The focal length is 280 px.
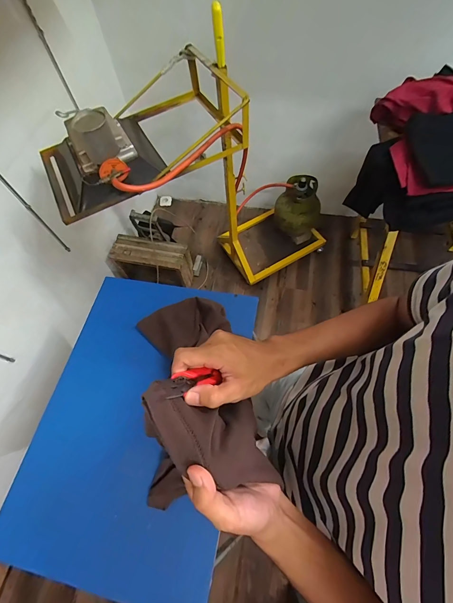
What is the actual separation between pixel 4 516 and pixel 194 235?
1494mm

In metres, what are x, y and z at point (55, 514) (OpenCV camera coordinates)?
(-0.381, 0.473, 0.633)

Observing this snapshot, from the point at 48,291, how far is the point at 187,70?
3.323ft

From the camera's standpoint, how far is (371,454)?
0.28 metres

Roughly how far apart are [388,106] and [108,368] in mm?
1291

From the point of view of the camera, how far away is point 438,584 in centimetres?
19.5

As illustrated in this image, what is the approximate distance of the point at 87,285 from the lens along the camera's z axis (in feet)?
4.73

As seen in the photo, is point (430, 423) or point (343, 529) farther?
point (343, 529)

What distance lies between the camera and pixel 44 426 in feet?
2.40

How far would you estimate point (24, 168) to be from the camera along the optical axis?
1208mm

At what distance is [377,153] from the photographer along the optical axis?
0.93 metres

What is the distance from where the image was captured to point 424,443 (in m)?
0.23

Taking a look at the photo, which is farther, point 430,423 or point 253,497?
point 253,497

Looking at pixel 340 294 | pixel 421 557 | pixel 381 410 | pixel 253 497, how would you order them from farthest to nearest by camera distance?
pixel 340 294, pixel 381 410, pixel 253 497, pixel 421 557

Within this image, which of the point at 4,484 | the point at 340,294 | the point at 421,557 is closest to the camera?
the point at 421,557

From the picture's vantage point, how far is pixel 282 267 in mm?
1716

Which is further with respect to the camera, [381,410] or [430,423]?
[381,410]

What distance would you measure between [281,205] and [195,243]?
22.70 inches

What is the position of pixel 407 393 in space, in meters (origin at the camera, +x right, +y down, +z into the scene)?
(0.168, 0.086, 0.264)

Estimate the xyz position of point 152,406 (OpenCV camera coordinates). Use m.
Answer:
(-0.068, 0.096, 0.262)

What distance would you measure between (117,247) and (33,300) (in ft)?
1.70

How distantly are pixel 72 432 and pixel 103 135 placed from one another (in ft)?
2.47

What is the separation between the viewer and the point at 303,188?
1.48 m
